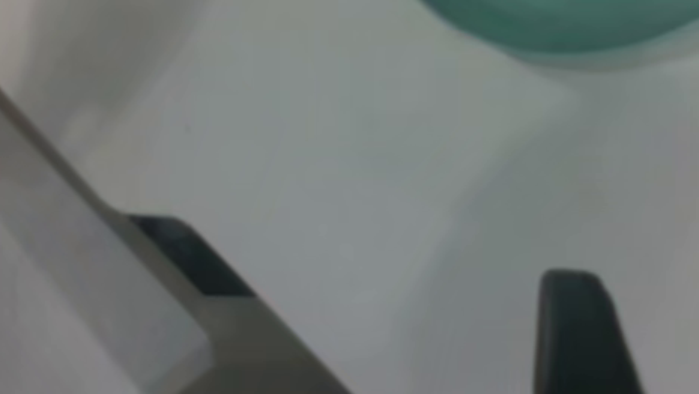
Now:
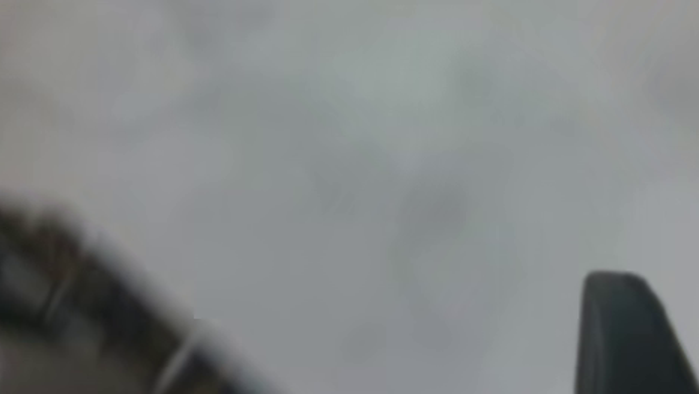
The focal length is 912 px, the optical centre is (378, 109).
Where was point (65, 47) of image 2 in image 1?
out of view
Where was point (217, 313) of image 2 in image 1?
[402, 381]
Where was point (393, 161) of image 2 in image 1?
[660, 125]
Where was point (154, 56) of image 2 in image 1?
out of view
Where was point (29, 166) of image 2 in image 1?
[135, 162]
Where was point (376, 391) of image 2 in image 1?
out of view
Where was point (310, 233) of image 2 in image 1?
[531, 253]
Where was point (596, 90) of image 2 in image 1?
out of view
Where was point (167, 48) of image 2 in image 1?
out of view
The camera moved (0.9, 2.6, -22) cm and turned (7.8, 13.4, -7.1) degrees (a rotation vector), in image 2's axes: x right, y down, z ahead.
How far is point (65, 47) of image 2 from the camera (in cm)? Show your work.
In image 1: out of view, so can't triangulate
Estimated depth ≈ 66.6 cm
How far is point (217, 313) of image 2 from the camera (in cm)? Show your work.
In image 1: (402, 381)
Lens distortion: small
Corrected for the turn = (402, 381) rotated by (-7.8, -13.4, 7.1) degrees = (136, 520)
Disparity in y = 520 − 313 = 207 px
Pixels from centre = 520 − 109 = 411 px
Depth = (focal length × move down − pixels from centre × move ahead) ÷ disparity = (912 × 2.6 − 411 × (-22)) ÷ 207 = (2371.2 − (-9042)) ÷ 207 = 11413.2 ÷ 207 = 55.1 cm
